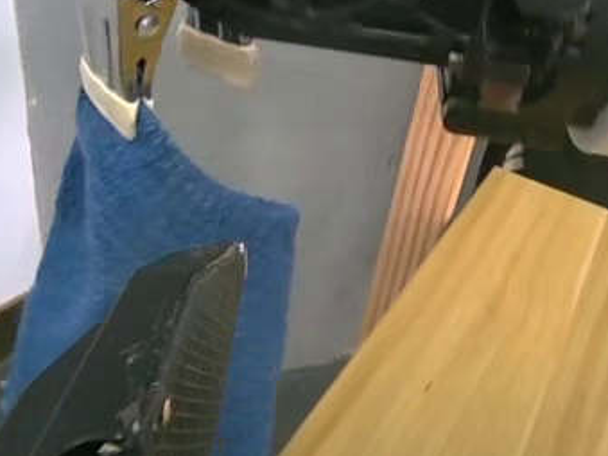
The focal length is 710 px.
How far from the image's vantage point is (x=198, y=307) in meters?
0.08

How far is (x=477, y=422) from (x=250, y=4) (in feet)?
0.86

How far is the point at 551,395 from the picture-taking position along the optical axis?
35.6 cm

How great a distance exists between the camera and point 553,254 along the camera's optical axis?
46.6 centimetres

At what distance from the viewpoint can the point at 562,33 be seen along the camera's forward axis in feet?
0.41

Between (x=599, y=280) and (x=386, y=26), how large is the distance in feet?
1.21

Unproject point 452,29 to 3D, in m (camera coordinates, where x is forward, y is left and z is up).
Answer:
(0.130, -0.028, 0.037)

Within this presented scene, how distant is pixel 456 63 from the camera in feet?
0.44

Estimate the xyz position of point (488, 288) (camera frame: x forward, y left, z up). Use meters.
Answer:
(0.426, -0.114, -0.037)

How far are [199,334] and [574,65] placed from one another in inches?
3.58

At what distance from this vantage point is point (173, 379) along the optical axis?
7.0 cm

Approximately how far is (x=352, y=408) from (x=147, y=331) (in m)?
0.28

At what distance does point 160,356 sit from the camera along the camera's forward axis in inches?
2.73

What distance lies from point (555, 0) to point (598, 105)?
0.099 feet

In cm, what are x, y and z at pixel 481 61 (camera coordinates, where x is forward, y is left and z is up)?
(13.2, -3.4, 3.2)

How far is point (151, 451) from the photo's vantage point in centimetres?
6.4

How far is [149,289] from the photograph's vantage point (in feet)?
0.26
